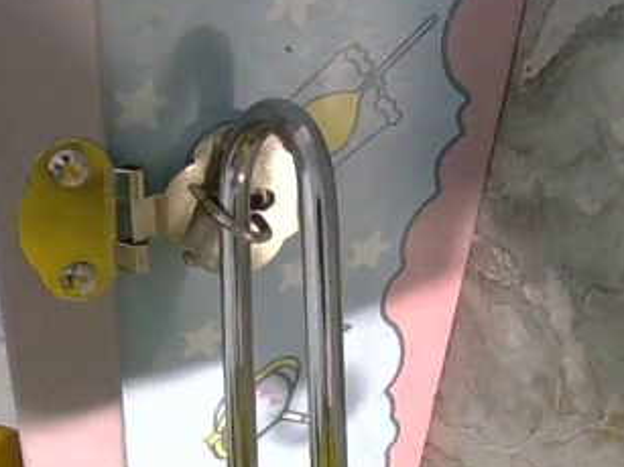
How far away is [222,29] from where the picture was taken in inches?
3.82

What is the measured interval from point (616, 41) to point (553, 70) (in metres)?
0.013

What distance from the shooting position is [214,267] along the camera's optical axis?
11.0 cm

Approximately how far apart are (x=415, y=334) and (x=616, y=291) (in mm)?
45

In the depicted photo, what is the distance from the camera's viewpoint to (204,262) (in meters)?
0.110

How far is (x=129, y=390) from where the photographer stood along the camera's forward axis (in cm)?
12.1

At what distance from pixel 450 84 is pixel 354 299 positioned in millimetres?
38

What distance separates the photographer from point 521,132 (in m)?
0.119

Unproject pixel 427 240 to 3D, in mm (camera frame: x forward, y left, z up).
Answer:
(130, -19, -1)

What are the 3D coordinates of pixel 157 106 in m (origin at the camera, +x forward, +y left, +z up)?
(0.099, 0.019, 0.015)

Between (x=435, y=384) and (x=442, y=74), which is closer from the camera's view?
(x=442, y=74)

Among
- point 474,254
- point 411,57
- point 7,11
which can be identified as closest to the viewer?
point 7,11

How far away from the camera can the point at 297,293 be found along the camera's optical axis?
0.387 ft

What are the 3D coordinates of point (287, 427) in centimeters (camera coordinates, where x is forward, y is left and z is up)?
(13.2, 0.4, -3.3)

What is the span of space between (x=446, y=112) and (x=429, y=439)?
73mm

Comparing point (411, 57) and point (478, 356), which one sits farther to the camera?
point (478, 356)

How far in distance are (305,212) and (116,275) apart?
35 mm

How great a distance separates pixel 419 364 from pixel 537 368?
30 millimetres

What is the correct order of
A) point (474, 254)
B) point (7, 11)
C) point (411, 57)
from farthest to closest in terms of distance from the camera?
point (474, 254) > point (411, 57) > point (7, 11)

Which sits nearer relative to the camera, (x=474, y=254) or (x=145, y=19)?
(x=145, y=19)

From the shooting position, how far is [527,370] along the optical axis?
12.4 centimetres

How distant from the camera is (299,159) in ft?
0.288

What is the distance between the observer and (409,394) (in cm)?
15.1
